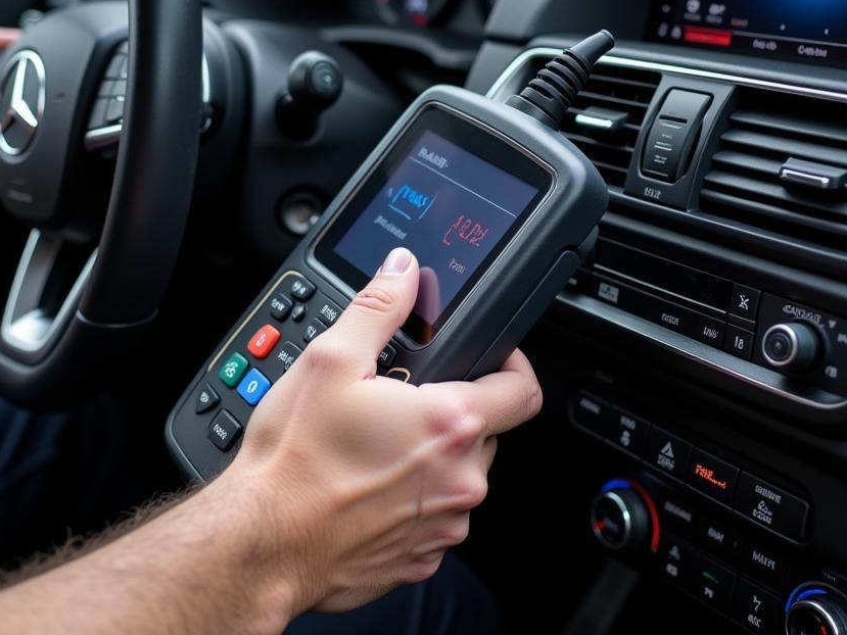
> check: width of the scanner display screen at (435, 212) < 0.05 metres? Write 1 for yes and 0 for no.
0
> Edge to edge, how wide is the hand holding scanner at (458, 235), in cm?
Roughly 11.0 centimetres.
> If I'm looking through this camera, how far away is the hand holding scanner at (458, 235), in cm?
Approximately 73.2 centimetres.
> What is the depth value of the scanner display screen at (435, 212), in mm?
753 millimetres, roughly.
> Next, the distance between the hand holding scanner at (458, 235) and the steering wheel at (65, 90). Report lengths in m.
Somewhere around 0.245 metres.
